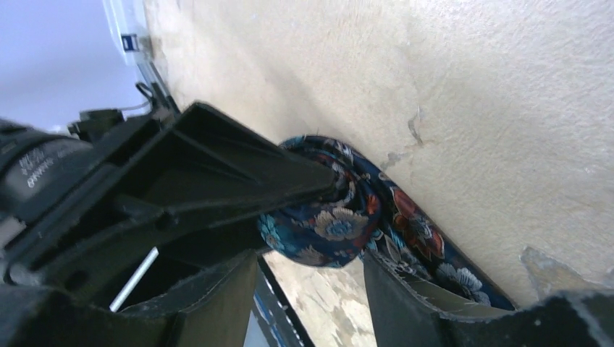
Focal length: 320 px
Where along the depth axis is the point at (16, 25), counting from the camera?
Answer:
About 22.7 inches.
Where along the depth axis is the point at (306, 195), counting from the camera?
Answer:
About 6.0 inches.
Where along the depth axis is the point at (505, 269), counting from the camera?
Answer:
About 4.7 inches.
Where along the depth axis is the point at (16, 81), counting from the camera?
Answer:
About 25.0 inches.
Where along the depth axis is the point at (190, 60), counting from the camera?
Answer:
About 15.0 inches.
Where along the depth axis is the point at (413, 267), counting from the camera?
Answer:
About 5.8 inches.
